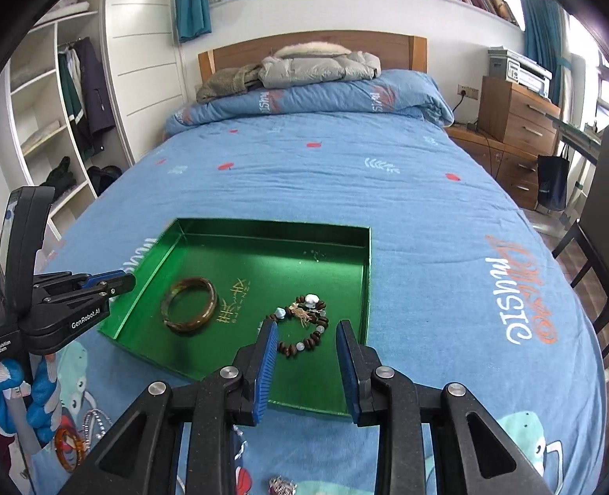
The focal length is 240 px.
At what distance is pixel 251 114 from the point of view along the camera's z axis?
1105 millimetres

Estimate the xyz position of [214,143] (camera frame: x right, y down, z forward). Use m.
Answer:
(-0.333, -0.392, 0.799)

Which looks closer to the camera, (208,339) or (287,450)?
(287,450)

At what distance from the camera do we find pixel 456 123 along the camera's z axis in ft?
4.060

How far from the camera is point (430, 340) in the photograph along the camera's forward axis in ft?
0.687

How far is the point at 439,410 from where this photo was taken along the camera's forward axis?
0.190 ft

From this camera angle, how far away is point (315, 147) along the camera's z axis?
65.0cm

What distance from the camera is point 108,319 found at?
21.9 cm

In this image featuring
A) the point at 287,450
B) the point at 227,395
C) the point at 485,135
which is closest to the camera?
the point at 227,395

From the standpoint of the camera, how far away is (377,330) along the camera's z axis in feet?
0.745

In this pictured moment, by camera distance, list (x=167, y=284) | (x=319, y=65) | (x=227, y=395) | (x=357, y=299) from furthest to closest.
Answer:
(x=319, y=65) → (x=167, y=284) → (x=357, y=299) → (x=227, y=395)

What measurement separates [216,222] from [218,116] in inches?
42.70

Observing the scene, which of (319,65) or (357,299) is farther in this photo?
(319,65)

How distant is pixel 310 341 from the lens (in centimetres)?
21.5

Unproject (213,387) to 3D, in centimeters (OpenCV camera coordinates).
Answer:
(-3.0, 4.5, 6.5)

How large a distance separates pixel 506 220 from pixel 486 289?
22.9cm

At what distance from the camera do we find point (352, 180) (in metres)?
0.475

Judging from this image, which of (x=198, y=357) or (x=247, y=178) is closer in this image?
(x=198, y=357)

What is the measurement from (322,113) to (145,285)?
1049 millimetres

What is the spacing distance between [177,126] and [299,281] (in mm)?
1341

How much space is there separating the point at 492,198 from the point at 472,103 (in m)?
1.452

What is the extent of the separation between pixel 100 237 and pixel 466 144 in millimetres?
1671

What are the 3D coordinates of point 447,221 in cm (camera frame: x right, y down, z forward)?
(24.0, -4.7, 35.7)
